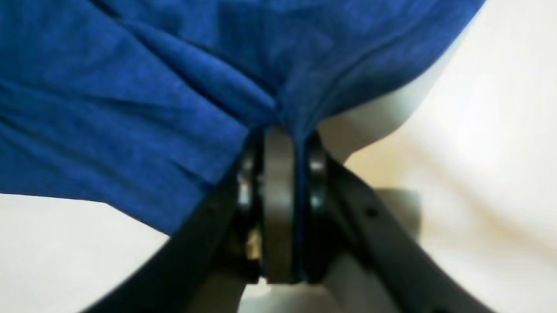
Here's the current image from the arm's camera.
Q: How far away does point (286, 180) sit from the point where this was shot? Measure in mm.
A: 91 millimetres
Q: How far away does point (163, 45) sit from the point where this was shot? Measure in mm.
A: 156 millimetres
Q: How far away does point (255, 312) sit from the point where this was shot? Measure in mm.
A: 184 millimetres
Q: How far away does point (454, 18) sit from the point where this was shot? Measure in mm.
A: 134 millimetres
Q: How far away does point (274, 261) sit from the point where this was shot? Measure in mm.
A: 93 millimetres
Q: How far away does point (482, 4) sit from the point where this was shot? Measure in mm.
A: 145 millimetres
